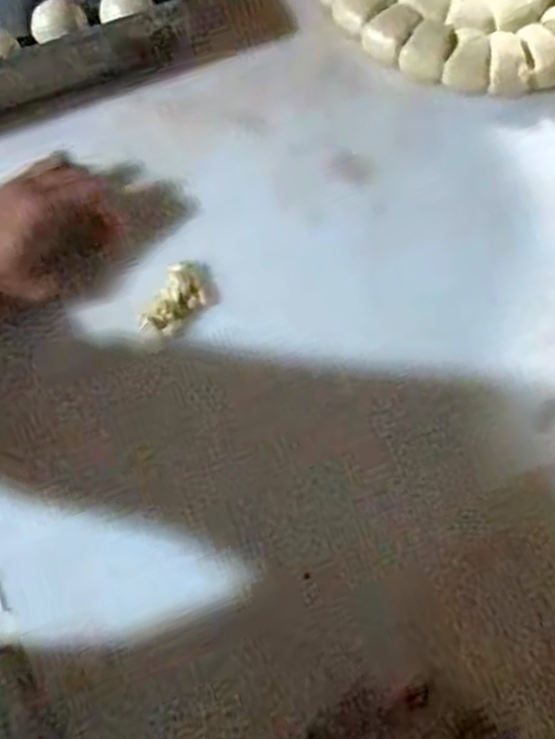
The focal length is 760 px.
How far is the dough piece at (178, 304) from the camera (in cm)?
55.6
